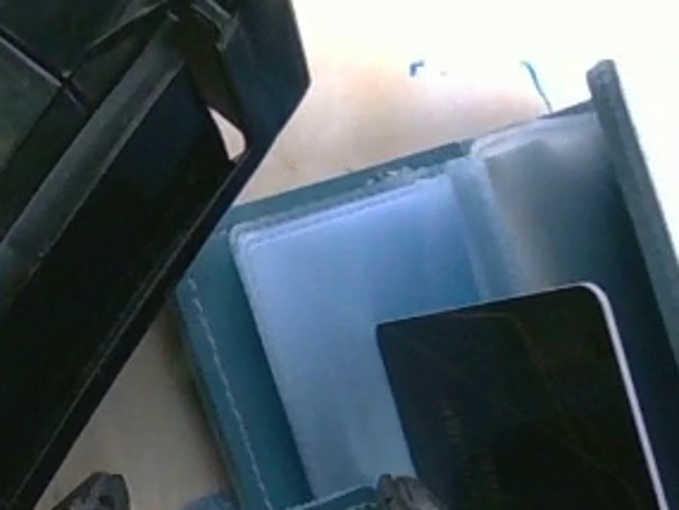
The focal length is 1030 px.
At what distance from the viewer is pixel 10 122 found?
0.492 feet

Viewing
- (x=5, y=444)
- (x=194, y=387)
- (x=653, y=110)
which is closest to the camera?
(x=5, y=444)

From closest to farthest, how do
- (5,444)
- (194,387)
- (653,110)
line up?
(5,444) < (194,387) < (653,110)

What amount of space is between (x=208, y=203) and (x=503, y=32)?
8.6cm

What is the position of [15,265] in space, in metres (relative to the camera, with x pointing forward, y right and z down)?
(0.106, -0.034, 0.001)

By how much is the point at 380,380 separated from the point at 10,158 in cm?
6.5

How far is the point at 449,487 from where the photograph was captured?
0.487 feet

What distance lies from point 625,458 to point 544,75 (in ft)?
0.309

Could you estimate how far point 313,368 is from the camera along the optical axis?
0.157 metres

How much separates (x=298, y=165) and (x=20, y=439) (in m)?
0.074

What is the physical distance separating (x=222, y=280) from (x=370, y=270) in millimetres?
24

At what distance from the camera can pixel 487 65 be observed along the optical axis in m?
0.189

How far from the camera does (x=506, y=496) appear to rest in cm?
13.8

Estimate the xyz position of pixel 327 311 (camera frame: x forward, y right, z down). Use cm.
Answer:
(15.9, -0.2, 0.9)

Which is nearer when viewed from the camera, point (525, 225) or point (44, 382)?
point (44, 382)

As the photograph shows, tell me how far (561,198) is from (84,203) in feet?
0.288

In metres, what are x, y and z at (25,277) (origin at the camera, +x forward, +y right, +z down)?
(0.107, -0.033, 0.002)

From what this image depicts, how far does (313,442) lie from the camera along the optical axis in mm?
155

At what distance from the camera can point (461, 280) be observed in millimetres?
167

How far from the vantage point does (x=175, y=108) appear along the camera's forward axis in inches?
4.62

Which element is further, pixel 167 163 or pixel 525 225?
pixel 525 225

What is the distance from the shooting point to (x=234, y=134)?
5.19 inches
